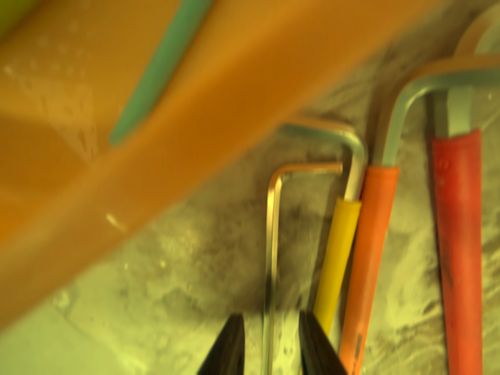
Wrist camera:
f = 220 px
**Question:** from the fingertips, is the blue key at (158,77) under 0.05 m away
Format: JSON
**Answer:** {"result": false}

